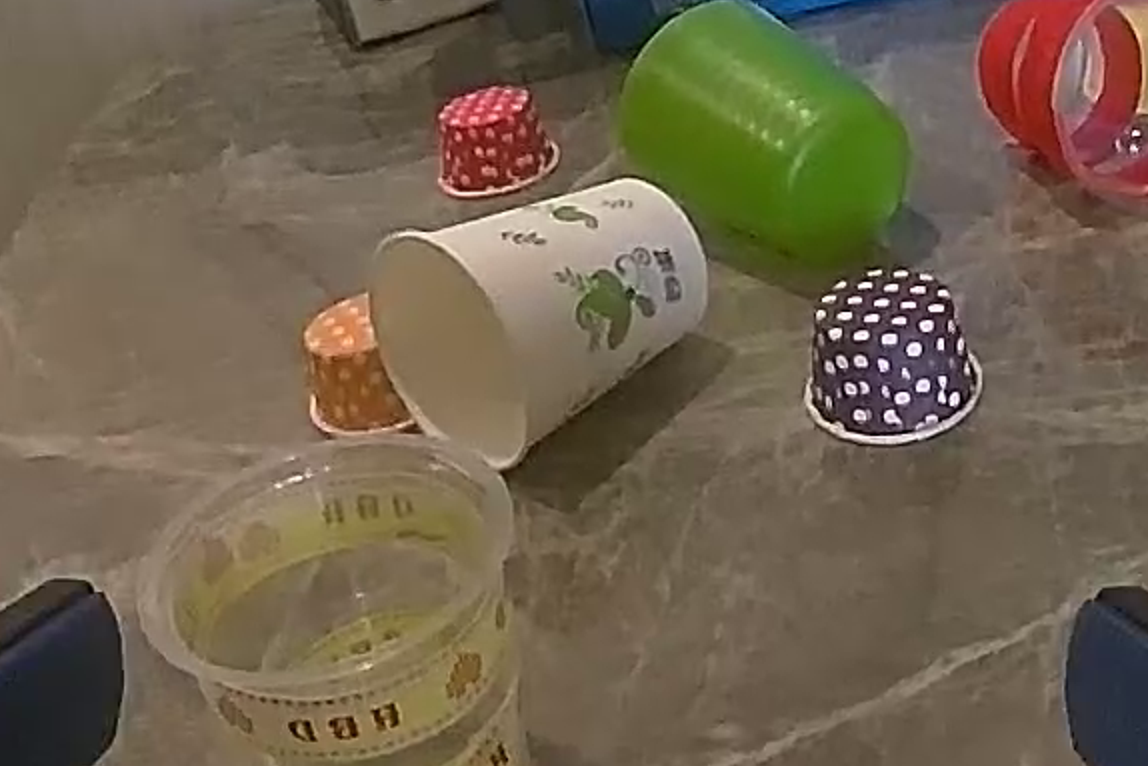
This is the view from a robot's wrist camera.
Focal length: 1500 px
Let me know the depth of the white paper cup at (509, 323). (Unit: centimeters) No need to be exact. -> The depth is 39 centimetres.
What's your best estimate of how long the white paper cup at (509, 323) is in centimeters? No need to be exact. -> 10 centimetres.
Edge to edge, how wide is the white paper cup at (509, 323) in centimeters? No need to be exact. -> 6 centimetres wide.
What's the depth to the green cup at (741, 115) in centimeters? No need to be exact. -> Somewhere near 48 centimetres.
